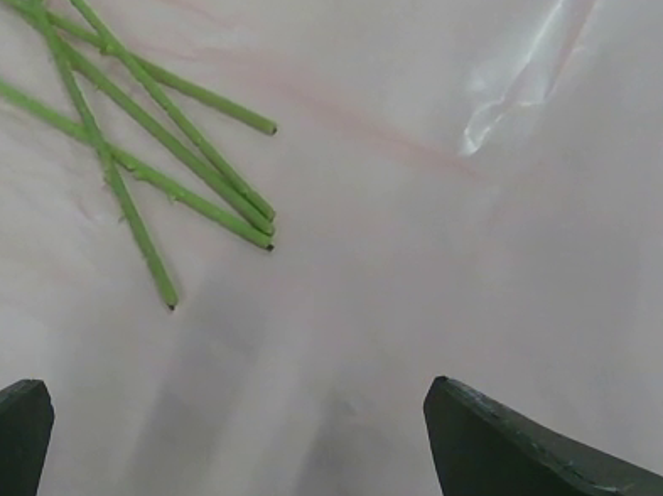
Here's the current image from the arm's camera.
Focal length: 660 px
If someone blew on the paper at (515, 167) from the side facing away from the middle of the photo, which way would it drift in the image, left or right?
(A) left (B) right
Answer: A
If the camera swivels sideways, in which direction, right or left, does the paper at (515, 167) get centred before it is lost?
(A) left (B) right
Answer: B
